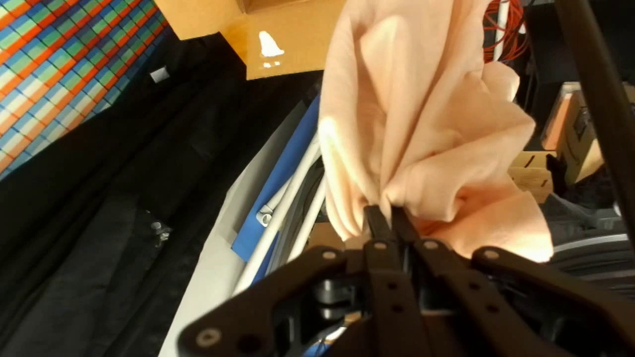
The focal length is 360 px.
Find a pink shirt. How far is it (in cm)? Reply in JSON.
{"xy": [421, 109], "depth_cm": 17.6}
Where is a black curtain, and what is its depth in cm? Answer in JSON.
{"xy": [124, 223], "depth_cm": 70.6}
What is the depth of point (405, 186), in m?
0.162
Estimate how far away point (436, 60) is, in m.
0.178
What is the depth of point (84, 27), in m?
0.817
